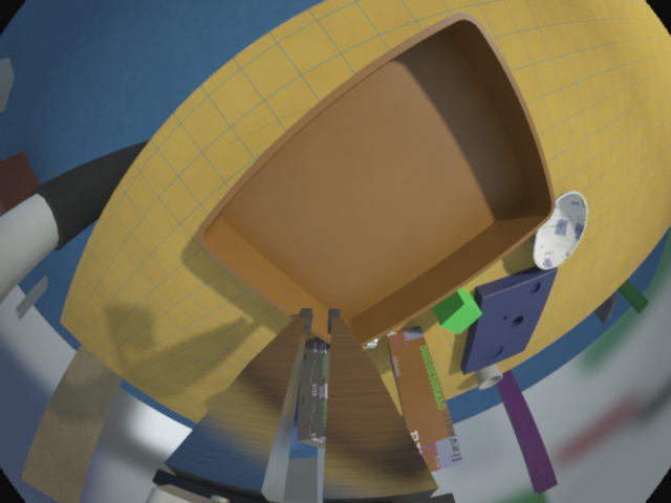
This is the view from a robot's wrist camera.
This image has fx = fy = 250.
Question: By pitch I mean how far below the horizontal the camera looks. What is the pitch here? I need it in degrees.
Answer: 58

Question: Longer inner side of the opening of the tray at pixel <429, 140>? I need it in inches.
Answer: 8.8

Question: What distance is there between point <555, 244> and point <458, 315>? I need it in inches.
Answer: 6.0

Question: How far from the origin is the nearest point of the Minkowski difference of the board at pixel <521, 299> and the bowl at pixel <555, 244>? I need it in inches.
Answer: 0.5

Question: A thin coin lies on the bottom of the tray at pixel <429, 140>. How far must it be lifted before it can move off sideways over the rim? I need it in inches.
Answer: 1.5

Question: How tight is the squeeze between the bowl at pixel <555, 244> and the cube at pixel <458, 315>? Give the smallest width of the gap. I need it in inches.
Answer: 3.1

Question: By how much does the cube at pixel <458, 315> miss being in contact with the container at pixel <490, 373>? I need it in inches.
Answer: 7.8

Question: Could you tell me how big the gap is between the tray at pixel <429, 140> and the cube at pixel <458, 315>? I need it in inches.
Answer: 1.3

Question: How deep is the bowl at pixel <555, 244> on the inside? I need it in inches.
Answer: 0.9

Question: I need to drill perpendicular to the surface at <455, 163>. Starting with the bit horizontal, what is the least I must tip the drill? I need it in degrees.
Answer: 90

